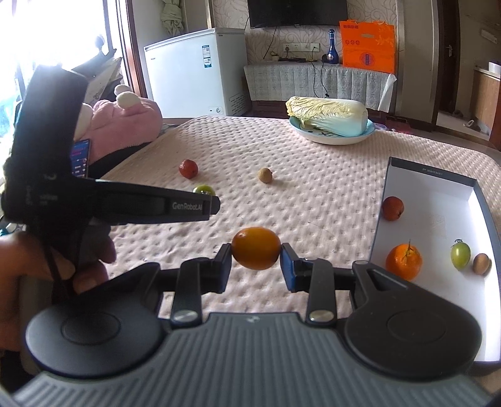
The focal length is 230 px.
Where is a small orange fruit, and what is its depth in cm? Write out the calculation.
Position in the image: (256, 248)
Edge pixels: (256, 226), (256, 270)
Span in the image = 270 - 226 = 44 px
True span: about 2.6 cm
Distance from the camera = focal length * true span / span in the image = 230 * 2.6 / 44 = 13.6 cm
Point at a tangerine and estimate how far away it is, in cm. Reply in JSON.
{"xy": [403, 261], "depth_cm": 18.0}
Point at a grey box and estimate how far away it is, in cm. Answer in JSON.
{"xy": [438, 200], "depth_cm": 27.8}
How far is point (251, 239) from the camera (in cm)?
12.6
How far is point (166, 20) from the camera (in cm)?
187.0
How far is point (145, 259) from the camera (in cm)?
25.7
